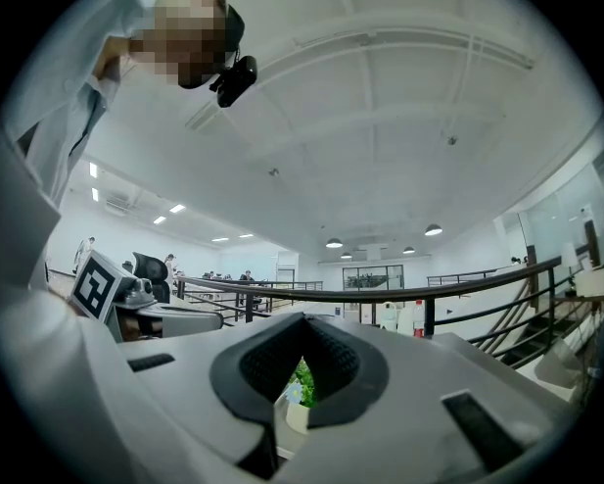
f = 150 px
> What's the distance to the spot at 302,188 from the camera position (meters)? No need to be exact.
3.79
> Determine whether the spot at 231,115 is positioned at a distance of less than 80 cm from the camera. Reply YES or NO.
NO.
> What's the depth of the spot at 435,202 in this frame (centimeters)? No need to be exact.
360
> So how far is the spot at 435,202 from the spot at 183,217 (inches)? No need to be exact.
346
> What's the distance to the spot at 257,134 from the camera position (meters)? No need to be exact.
2.23
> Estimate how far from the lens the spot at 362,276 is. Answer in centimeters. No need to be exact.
615
